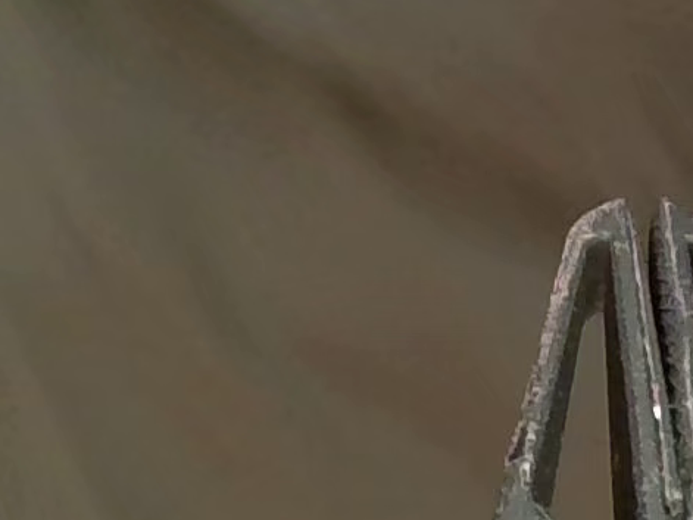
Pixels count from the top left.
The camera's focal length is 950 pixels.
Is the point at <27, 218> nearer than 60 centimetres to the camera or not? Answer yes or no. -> Yes
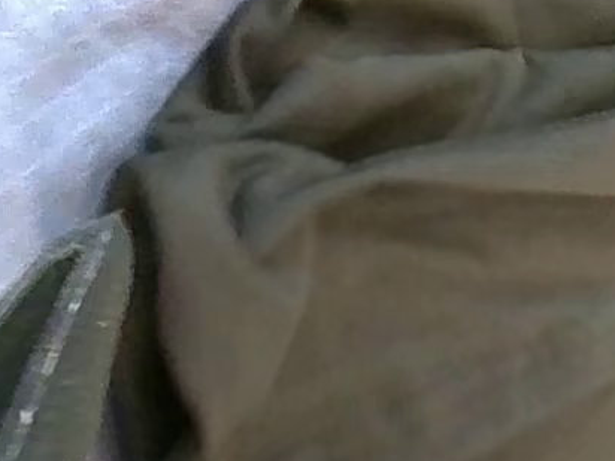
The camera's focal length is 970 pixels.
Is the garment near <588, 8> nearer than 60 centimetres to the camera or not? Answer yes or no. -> Yes
